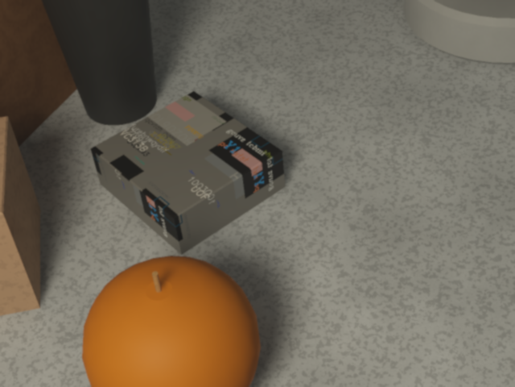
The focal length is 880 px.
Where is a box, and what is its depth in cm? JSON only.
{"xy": [189, 170], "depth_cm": 48.2}
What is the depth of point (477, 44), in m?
0.570
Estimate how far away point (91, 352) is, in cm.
36.5
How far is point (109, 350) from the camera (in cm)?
35.6
